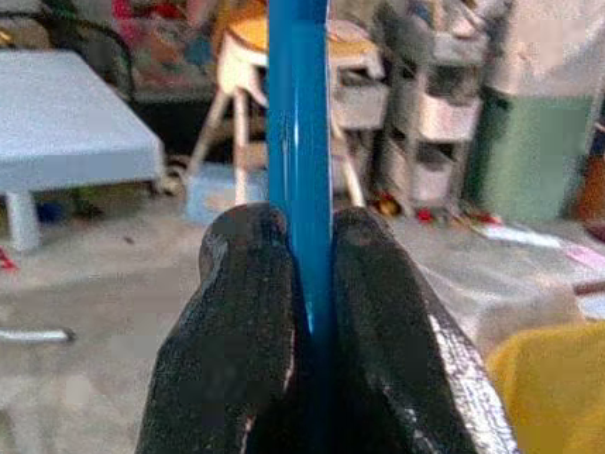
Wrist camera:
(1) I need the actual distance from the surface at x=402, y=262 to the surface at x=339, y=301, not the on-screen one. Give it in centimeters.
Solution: 1.1cm or so.
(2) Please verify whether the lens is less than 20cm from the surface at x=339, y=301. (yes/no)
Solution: Yes
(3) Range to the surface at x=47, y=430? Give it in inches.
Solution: The surface at x=47, y=430 sits about 43.9in away.
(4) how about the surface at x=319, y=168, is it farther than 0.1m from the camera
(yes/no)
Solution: No
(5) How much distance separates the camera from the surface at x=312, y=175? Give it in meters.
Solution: Looks like 0.084m.
